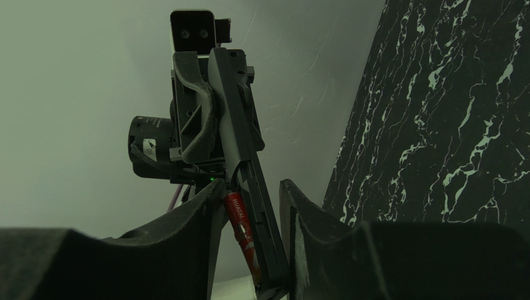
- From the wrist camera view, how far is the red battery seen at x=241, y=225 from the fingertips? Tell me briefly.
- About 2.9 centimeters straight-line.
